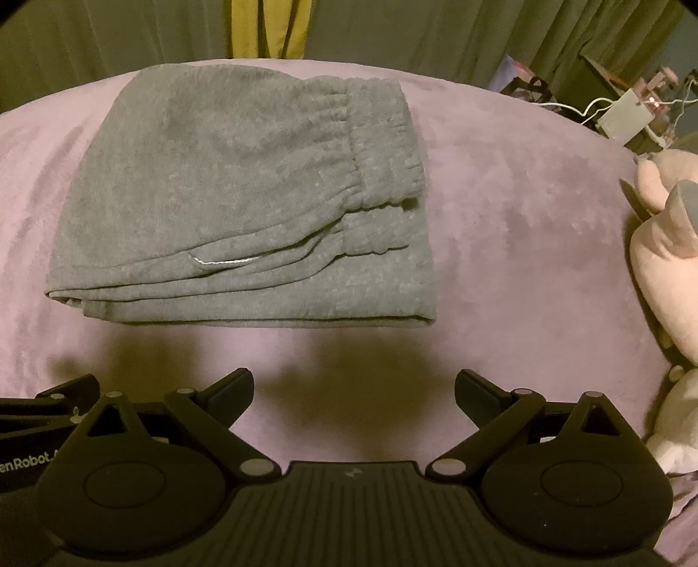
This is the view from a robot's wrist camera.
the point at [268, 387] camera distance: 0.249 metres.
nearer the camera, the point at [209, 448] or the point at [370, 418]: The point at [209, 448].
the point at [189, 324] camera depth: 0.255 metres.
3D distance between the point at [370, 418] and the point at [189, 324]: 0.173 metres.
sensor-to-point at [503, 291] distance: 0.309 metres.
